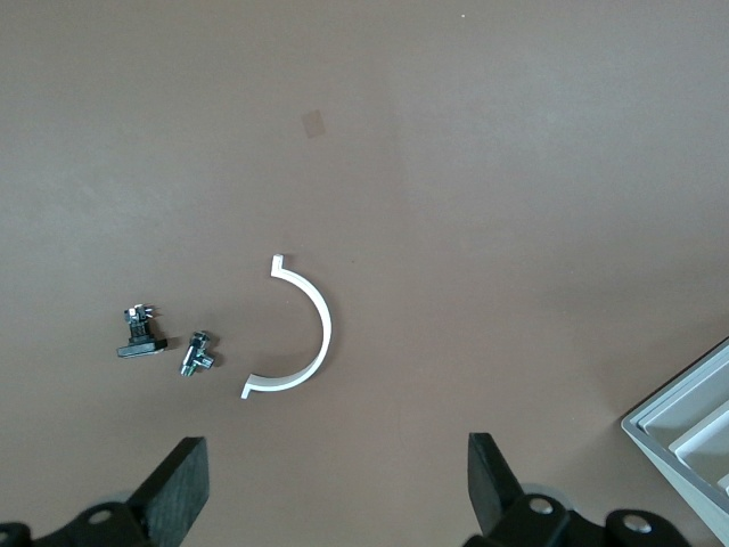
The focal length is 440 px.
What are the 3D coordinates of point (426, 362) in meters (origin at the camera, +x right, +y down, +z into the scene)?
(0.077, 0.112, 0.583)

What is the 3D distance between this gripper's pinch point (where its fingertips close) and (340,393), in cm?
43.8

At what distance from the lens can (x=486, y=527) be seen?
126 mm

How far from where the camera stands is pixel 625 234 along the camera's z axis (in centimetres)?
55.2

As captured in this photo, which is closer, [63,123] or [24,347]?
[63,123]

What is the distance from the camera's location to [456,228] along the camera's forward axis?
0.553 metres

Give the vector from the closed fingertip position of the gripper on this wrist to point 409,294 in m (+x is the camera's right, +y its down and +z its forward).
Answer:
(0.064, -0.041, 0.404)

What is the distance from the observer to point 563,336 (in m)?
0.575

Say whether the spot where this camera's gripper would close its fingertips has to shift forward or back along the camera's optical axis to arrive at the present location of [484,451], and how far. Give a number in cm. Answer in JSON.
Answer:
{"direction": "back", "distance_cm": 3.2}

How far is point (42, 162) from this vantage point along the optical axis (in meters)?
0.546

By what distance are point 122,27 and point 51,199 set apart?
0.750 feet

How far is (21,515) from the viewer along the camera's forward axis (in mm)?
626

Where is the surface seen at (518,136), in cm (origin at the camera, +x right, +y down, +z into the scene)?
(18.3, -17.3, 53.4)

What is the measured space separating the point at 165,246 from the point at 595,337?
56.8cm

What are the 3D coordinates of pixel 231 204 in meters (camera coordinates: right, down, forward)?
(-0.170, -0.092, 0.552)

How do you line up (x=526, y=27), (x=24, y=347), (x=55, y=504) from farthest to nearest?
(x=55, y=504) > (x=24, y=347) > (x=526, y=27)

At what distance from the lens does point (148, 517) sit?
4.43 inches

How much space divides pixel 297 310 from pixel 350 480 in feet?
0.827

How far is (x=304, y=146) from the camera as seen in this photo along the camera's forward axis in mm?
539

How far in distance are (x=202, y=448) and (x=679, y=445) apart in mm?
555

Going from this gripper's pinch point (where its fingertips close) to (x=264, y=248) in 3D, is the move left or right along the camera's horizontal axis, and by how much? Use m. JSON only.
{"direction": "left", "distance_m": 0.121}

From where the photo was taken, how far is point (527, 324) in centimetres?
57.3

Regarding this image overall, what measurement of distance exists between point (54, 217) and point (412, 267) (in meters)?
0.461

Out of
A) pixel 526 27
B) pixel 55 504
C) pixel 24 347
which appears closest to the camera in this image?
pixel 526 27

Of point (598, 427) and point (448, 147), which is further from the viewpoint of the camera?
point (598, 427)

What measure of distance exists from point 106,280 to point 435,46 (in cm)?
50.6

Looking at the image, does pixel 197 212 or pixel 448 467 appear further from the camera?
pixel 448 467
